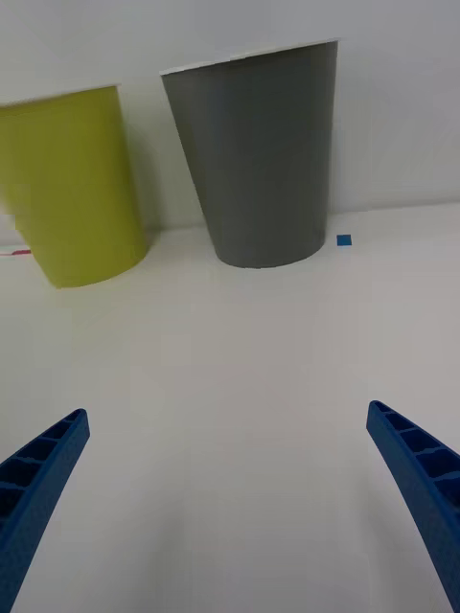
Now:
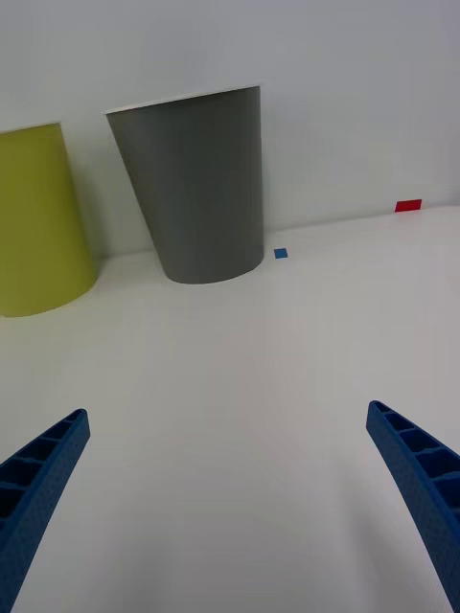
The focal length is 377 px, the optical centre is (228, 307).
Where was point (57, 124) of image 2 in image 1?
[114, 88]
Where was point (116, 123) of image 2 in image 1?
[171, 85]
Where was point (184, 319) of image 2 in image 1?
[228, 306]
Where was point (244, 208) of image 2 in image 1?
[307, 186]
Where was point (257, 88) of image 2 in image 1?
[333, 44]
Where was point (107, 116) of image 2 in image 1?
[163, 77]
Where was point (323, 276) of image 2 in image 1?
[390, 270]
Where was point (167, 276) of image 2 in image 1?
[217, 256]
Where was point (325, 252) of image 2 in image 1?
[396, 241]
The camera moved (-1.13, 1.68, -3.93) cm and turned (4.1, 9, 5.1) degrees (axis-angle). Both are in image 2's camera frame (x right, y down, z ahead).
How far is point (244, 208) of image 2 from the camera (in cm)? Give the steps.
Same point in image 1: (307, 186)
Lens distortion: small
Corrected for the turn = (307, 186) rotated by (-4.1, -9, -5.1) degrees = (236, 213)
Parallax in x = 236 − 244 = -8 px, too small to triangulate
Depth by eye ≈ 49.3 cm
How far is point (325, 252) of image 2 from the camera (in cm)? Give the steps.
Same point in image 1: (396, 241)
Lens distortion: small
Corrected for the turn = (396, 241) rotated by (-4.1, -9, -5.1) degrees = (323, 260)
Parallax in y = 260 − 252 = 8 px, too small to triangulate
Depth by eye ≈ 55.7 cm
